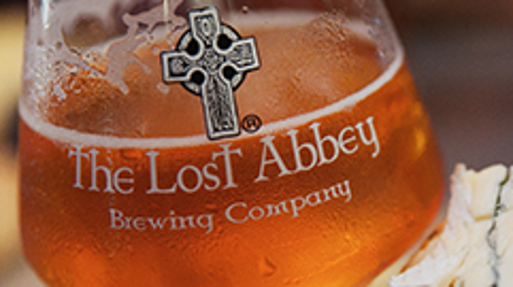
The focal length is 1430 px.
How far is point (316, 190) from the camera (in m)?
0.275
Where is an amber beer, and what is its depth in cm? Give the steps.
Location: (233, 190)
Edge pixels: (24, 224), (437, 156)
Span in the image = √((437 − 24)² + (224 − 156)²) = 419 px
Actual span ≈ 8.2 cm
Depth = focal length × actual span ÷ span in the image = 1430 × 8.2 ÷ 419 = 28.0 cm
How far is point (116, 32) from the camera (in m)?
0.283
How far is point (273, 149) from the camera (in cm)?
27.3
